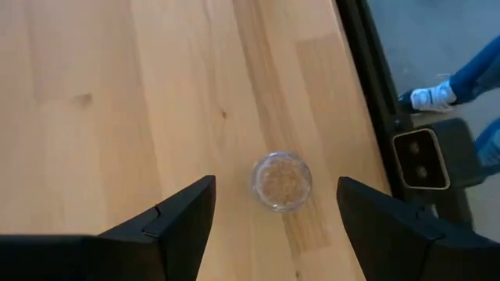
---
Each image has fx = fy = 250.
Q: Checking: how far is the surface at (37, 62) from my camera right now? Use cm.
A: 22.9 cm
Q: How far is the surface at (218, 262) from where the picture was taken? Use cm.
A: 20.4 cm
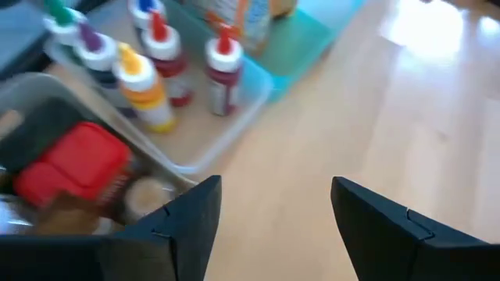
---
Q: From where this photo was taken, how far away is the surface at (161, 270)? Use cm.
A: 5.4 cm
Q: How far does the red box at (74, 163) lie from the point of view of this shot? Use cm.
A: 17.9 cm
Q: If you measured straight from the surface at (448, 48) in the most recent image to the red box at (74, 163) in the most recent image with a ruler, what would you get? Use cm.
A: 51.2 cm
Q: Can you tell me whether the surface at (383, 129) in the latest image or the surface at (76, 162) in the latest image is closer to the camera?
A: the surface at (76, 162) in the latest image
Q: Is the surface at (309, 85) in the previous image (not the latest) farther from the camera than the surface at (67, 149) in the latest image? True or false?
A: true
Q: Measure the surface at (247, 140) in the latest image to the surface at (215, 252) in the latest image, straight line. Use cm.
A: 12.5 cm
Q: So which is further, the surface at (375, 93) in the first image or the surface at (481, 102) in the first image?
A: the surface at (481, 102) in the first image
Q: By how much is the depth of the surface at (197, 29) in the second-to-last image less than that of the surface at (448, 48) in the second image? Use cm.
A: 15.9 cm
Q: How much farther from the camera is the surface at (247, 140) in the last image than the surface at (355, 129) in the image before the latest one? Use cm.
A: 7.3 cm
